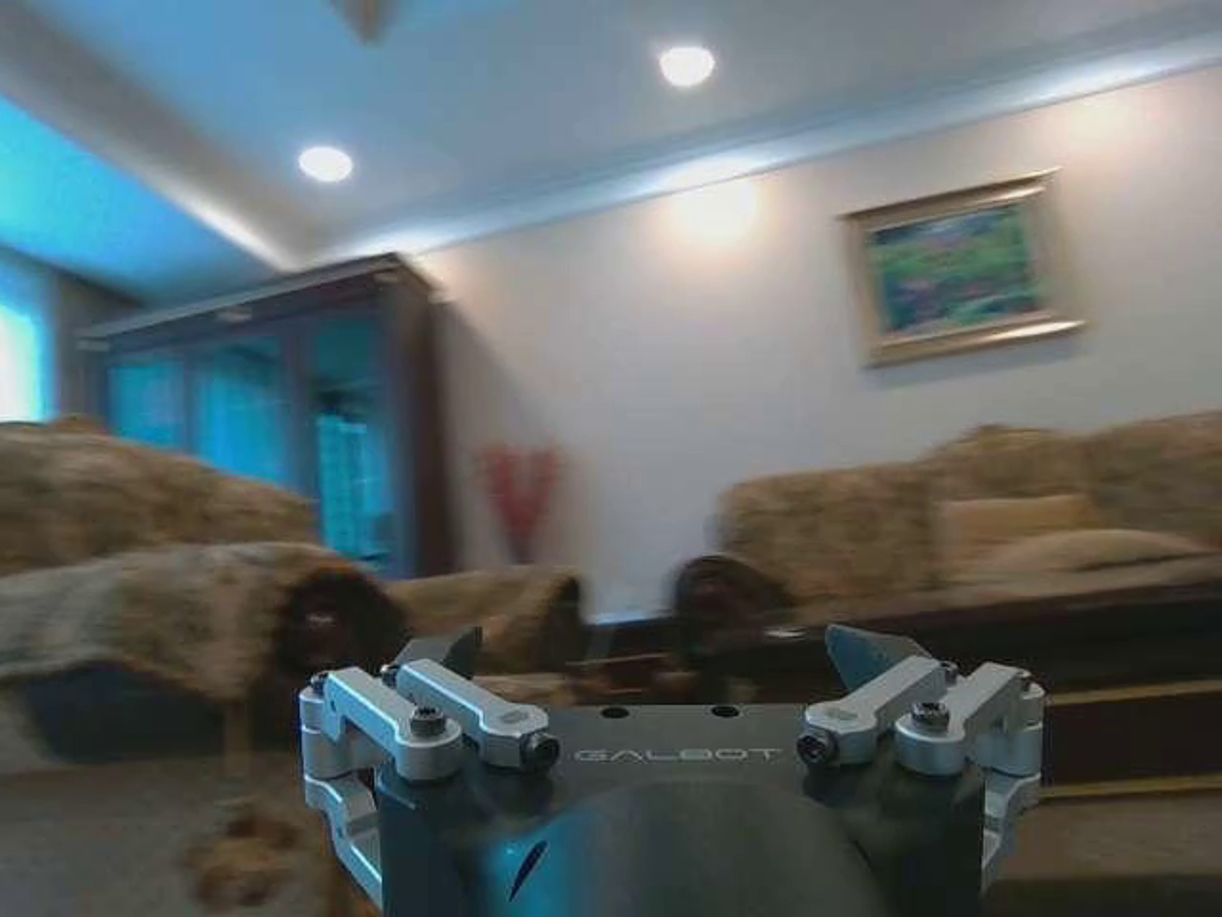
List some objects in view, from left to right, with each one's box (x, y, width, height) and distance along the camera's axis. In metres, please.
- beige floral sofa: [0, 422, 584, 495]; 0.703 m
- dark wooden cabinet: [80, 256, 373, 321]; 3.170 m
- round ceiling light: [298, 145, 55, 38]; 3.222 m
- red decorative branch: [477, 443, 84, 121]; 3.147 m
- dark wooden table: [567, 613, 130, 92]; 2.220 m
- round ceiling light: [659, 46, 57, 42]; 2.893 m
- beige floral sofa: [674, 413, 548, 235]; 2.440 m
- dark wooden table: [685, 585, 537, 210]; 0.776 m
- beige cushion: [716, 464, 222, 138]; 2.619 m
- framed landscape painting: [844, 172, 241, 193]; 2.987 m
- beige cushion: [928, 426, 162, 75]; 2.614 m
- beige cushion: [936, 493, 162, 90]; 2.464 m
- beige cushion: [966, 529, 246, 54]; 1.977 m
- beige cushion: [1086, 411, 136, 135]; 2.428 m

